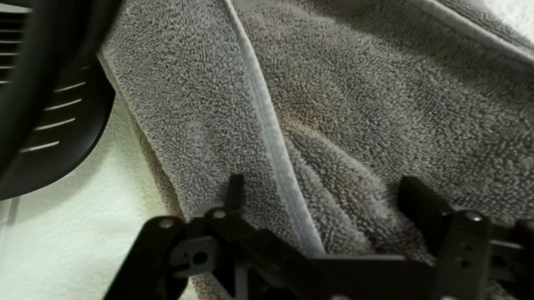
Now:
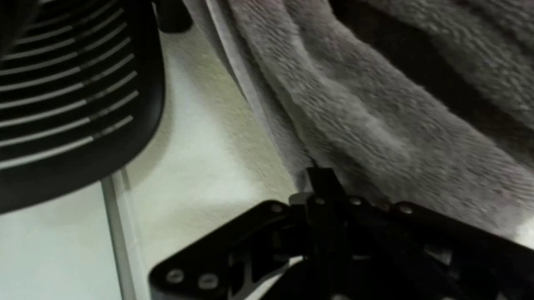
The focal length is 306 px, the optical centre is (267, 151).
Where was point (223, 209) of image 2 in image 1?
[109, 275]
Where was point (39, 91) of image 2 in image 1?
out of view
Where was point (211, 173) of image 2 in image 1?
[112, 231]
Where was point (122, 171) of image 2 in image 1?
[14, 202]
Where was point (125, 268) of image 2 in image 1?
out of view
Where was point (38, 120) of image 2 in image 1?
out of view
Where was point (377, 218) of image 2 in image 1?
on the gripper
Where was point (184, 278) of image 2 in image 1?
on the gripper
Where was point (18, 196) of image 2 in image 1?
out of view
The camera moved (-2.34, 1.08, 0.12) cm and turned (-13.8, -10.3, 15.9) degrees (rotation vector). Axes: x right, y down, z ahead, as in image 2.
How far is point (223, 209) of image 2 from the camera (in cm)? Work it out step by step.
In image 1: (109, 275)
Lens distortion: small
Corrected for the turn = (109, 275) rotated by (13.8, 10.3, -15.9) degrees = (206, 217)
Disparity in x = 206 - 223 = -17 px
Pixels from centre = 206 - 267 = -61 px
Depth = (focal length · move right - pixels from centre · move ahead) / disparity = (306 · (-2.34) - (-61) · 0.12) / (-17) = (-716.04 - (-7.32)) / (-17) = -708.72 / (-17) = 41.7 cm
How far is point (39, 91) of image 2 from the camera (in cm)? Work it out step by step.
In image 1: out of view, so can't triangulate
Estimated depth ≈ 42.5 cm
